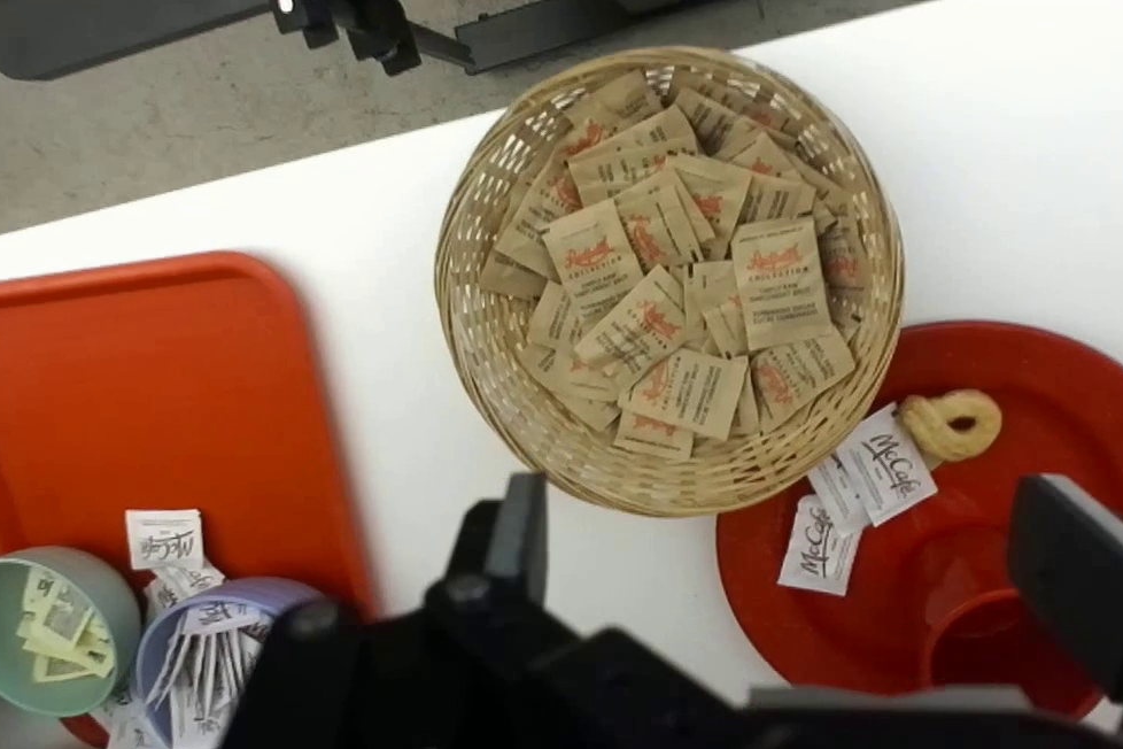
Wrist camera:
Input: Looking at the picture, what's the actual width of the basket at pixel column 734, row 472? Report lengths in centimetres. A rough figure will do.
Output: Approximately 22cm.
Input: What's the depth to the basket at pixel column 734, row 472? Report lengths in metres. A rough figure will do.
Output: Approximately 0.44m.
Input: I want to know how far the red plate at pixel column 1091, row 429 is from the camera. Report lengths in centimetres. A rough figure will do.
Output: Approximately 47cm.
